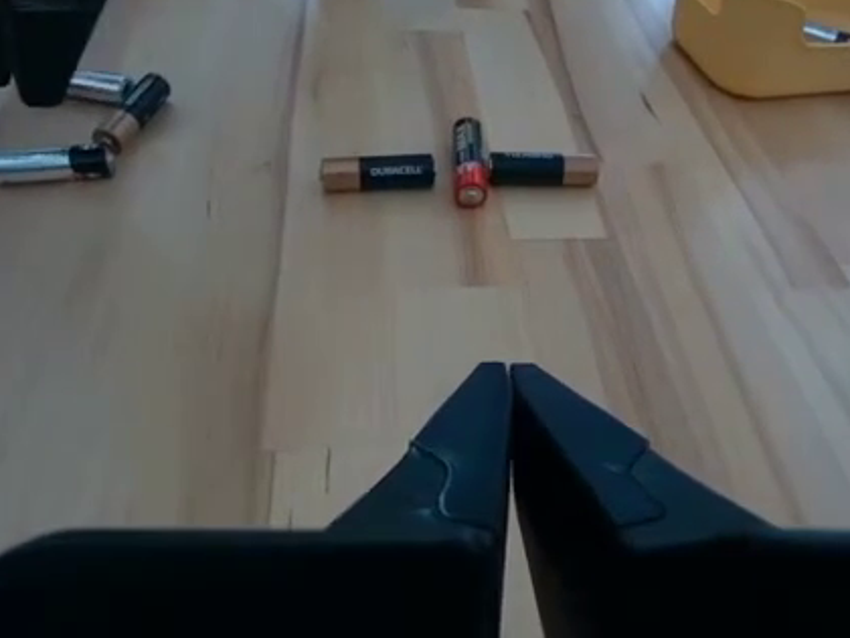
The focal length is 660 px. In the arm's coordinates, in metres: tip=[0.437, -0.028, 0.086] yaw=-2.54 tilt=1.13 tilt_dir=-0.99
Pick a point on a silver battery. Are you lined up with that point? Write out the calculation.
Silver battery: pixel (102, 88)
Where the gripper would land if lowered vertically: (460, 591)
Error right in the picture ≈ -0.169 m
Error up in the picture ≈ 0.219 m
Picture right, in the arm's axes = (cos(yaw), sin(yaw)) = (cos(-2.54), sin(-2.54)) = (-0.824, -0.566)
Picture up, in the arm's axes = (-sin(yaw), cos(yaw)) = (0.566, -0.824)
Move = error right × picture right + error up × picture up = -0.169 × (-0.824, -0.566) + 0.219 × (0.566, -0.824) = (0.263, -0.085) m
Goal = tip + move = (0.437, -0.028) + (0.263, -0.085) = (0.700, -0.113) m
Distance to move = √(0.263² + (-0.085)²) = 0.276 m
Lined up (within 0.02 m)? 0.276 ≥ 0.02, so no
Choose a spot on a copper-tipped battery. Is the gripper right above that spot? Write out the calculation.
Copper-tipped battery: pixel (116, 132)
Where the gripper would land if lowered vertically: (460, 591)
Error right in the picture ≈ -0.149 m
Error up in the picture ≈ 0.182 m
Picture right, in the arm's axes = (cos(yaw), sin(yaw)) = (cos(-2.54), sin(-2.54)) = (-0.824, -0.566)
Picture up, in the arm's axes = (-sin(yaw), cos(yaw)) = (0.566, -0.824)
Move = error right × picture right + error up × picture up = -0.149 × (-0.824, -0.566) + 0.182 × (0.566, -0.824) = (0.226, -0.066) m
Goal = tip + move = (0.437, -0.028) + (0.226, -0.066) = (0.663, -0.094) m
Distance to move = √(0.226² + (-0.066)²) = 0.235 m
Lined up (within 0.02 m)? 0.235 ≥ 0.02, so no
